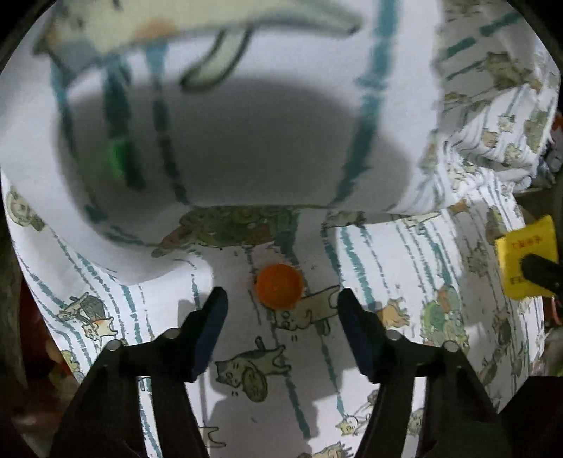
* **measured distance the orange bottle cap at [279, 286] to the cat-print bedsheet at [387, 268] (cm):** 8.7
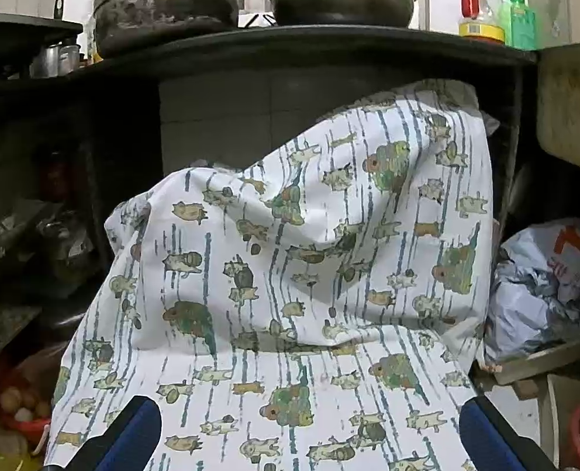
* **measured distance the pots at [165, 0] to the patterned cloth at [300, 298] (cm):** 50.2
